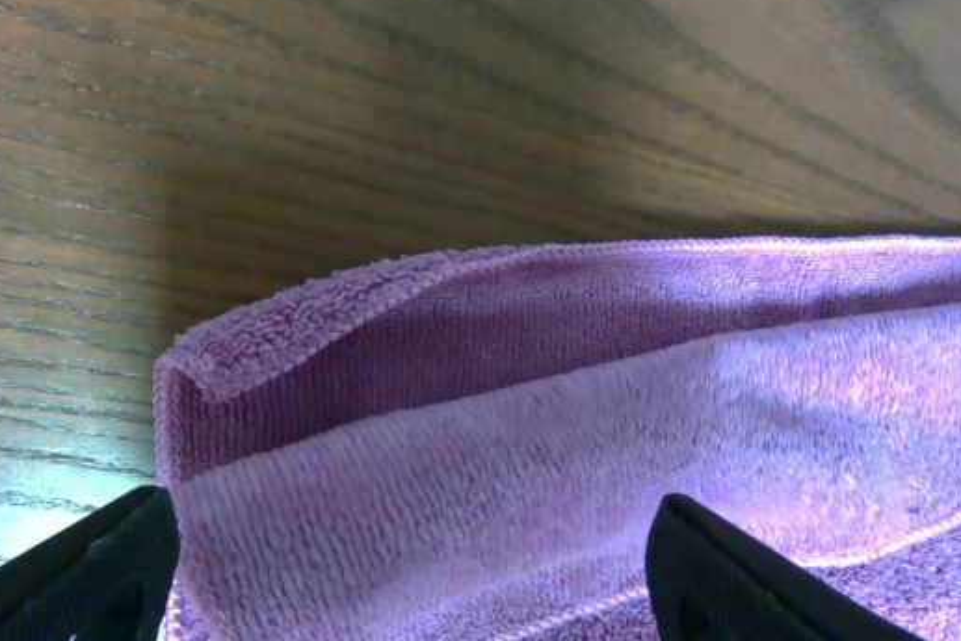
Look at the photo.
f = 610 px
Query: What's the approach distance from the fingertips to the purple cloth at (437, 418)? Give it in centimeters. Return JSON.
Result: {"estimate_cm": 3.0}
